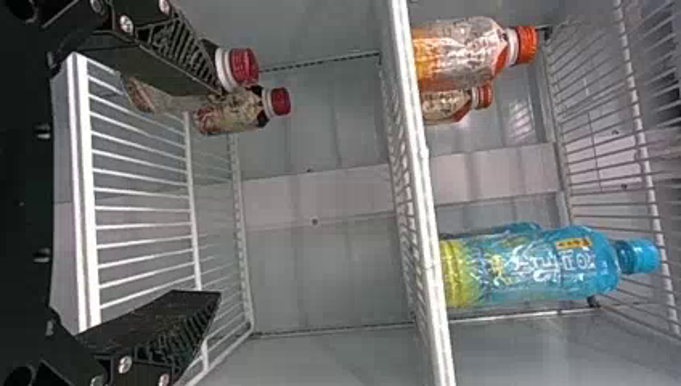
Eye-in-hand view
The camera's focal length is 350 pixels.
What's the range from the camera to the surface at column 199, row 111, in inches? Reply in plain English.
The depth of the surface at column 199, row 111 is 18.5 in.

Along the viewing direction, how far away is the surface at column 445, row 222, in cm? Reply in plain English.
The surface at column 445, row 222 sits 61.4 cm from the camera.

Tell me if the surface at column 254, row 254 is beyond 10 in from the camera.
yes

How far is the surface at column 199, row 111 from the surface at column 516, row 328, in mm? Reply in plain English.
The distance separating the surface at column 199, row 111 and the surface at column 516, row 328 is roughly 548 mm.

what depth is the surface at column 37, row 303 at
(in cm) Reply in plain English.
The camera sees the surface at column 37, row 303 at a depth of 8.3 cm.

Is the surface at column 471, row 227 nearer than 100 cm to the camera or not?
yes

